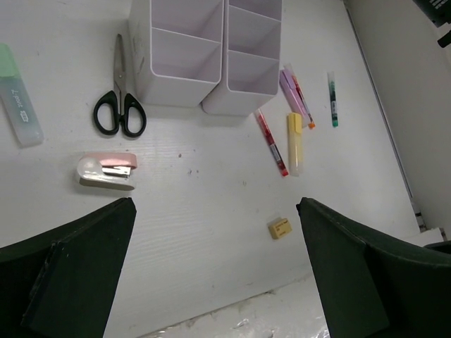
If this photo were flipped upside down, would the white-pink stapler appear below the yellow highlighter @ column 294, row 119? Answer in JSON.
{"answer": "no"}
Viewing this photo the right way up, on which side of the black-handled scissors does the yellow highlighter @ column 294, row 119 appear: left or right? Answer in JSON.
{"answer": "right"}
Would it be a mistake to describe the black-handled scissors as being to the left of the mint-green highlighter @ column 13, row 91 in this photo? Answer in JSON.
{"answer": "yes"}
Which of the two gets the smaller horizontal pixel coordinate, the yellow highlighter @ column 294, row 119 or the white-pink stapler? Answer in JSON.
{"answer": "the white-pink stapler"}
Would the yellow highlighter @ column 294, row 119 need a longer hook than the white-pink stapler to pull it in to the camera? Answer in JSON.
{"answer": "yes"}
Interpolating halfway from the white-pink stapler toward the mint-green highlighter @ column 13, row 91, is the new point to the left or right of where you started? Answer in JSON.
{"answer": "left"}
